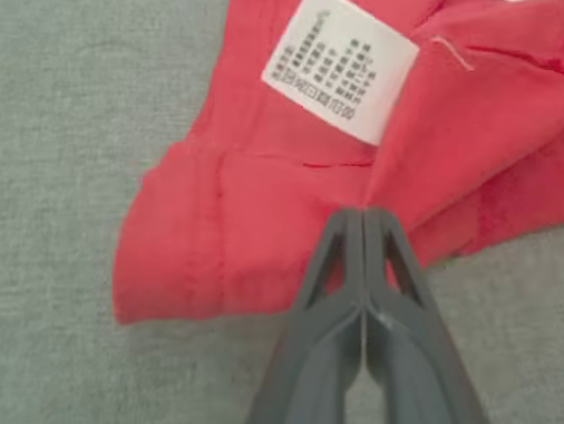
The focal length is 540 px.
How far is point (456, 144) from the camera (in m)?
0.145
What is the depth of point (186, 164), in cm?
13.7
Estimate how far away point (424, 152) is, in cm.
14.0
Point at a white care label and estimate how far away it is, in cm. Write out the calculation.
Position in the image: (339, 61)
Edge pixels: (314, 114), (371, 17)
Apparent size = sqrt((371 - 314)^2 + (114 - 17)^2) = 113 px
Physical size ≈ 2.8 cm
Distance = focal length * physical size / apparent size = 540 * 2.8 / 113 = 13.4 cm
